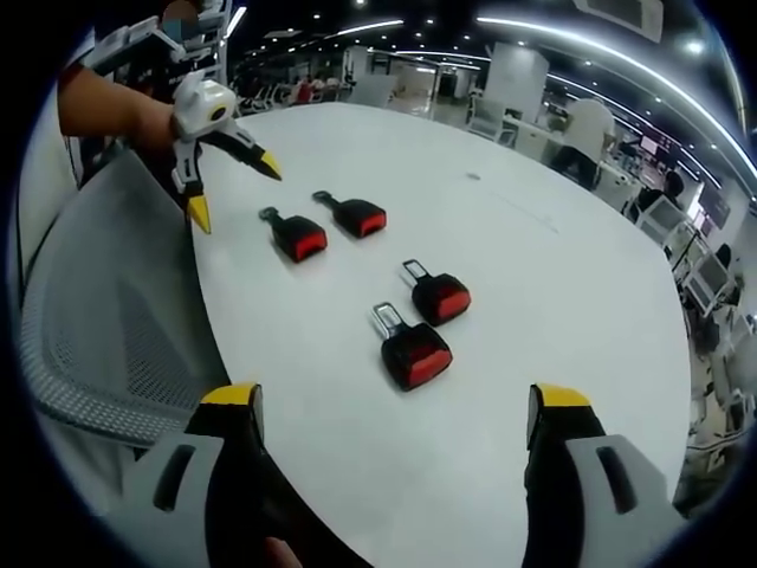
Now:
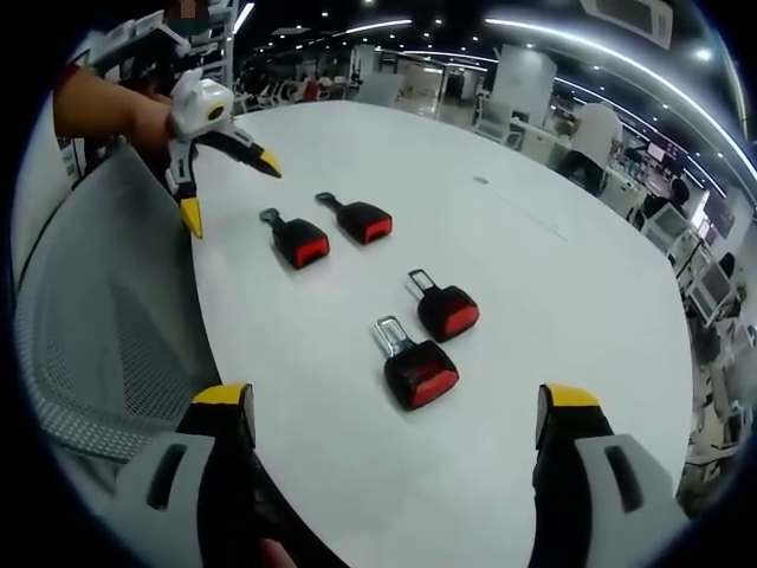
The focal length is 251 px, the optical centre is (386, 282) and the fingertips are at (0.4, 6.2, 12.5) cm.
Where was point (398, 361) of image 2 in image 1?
[393, 342]
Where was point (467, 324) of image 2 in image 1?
[460, 309]
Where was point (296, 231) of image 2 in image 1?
[294, 227]
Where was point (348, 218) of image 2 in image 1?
[344, 214]
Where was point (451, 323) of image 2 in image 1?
[443, 308]
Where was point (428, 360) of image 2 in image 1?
[423, 342]
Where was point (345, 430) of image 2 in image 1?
[345, 411]
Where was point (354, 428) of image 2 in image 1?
[353, 410]
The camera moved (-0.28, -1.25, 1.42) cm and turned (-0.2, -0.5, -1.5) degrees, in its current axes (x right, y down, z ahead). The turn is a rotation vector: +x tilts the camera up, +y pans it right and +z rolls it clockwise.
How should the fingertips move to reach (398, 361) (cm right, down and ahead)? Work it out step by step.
In image 1: (393, 342)
Lens distortion: small
With the camera's turn undone = (393, 342) rotated by (0.2, 0.5, 1.5) degrees = (394, 341)
Shift in y = 341 - 361 = -20 px
Pixels from centre = 341 - 282 = 59 px
Depth = (focal length × move down - pixels from centre × move ahead) / shift = (251 × (-1.25) - 59 × 1.42) / (-20) = (-313.75 - 83.78) / (-20) = -397.53 / (-20) = 19.9 cm
Right of the camera = (x - centre x) × depth / focal length = (398 - 386) × 19.9 / 251 = 1.0 cm
Down from the camera = (y - centre y) × depth / focal length = (361 - 282) × 19.9 / 251 = 6.3 cm
Offset = (right, down, depth) - fingertips = (1.0, 6.3, 19.9) - (0.4, 6.2, 12.5) = (0.6, 0.1, 7.4) cm
Is that point where the fingertips would close? no
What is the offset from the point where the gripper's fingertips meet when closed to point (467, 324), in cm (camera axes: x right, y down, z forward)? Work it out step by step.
In image 1: (460, 309)
Lens distortion: too large to triangulate
Depth by eye ≈ 24.6 cm
Right of the camera ≈ 8.3 cm
Down from the camera ≈ 4.3 cm
Offset = (right, down, depth) - fingertips = (8.3, 4.3, 24.6) - (0.4, 6.2, 12.5) = (7.9, -1.9, 12.1) cm
Is that point where the fingertips would close? no
